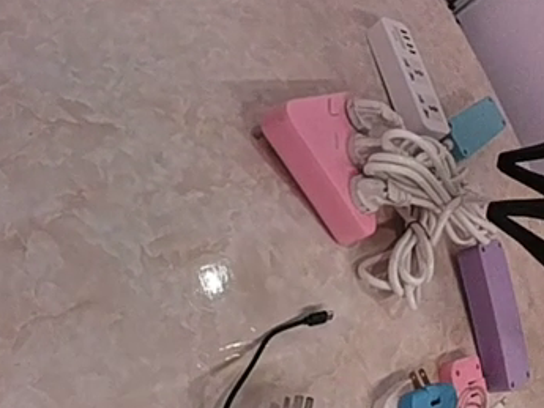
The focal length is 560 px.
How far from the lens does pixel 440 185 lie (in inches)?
18.94

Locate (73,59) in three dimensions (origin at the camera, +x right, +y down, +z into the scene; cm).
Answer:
(-15.2, -11.2, 40.1)

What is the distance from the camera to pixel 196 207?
417 mm

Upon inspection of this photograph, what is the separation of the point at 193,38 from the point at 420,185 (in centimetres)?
23.8

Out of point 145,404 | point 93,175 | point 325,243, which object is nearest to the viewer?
point 145,404

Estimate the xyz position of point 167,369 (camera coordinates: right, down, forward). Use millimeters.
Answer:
(-67, 111, 356)

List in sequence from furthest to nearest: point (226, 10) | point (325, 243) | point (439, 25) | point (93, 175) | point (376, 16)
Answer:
point (439, 25), point (376, 16), point (226, 10), point (325, 243), point (93, 175)

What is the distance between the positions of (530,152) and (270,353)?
0.258 m

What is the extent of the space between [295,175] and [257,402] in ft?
0.614

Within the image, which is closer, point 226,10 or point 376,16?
point 226,10

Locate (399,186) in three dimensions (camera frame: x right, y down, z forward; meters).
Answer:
(0.110, -0.014, 0.471)

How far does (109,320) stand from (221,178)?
0.151m

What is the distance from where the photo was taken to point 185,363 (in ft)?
1.196

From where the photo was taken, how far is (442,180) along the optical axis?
0.488 m

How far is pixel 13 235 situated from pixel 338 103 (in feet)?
0.991

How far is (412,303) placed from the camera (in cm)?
46.2

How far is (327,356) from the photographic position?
437 millimetres

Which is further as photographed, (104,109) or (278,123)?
(278,123)

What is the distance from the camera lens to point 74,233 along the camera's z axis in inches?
13.89

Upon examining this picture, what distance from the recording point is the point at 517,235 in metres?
0.406

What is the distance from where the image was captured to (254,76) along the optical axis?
508 mm

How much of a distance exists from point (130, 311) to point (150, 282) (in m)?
0.026

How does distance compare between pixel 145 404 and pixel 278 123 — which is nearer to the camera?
pixel 145 404
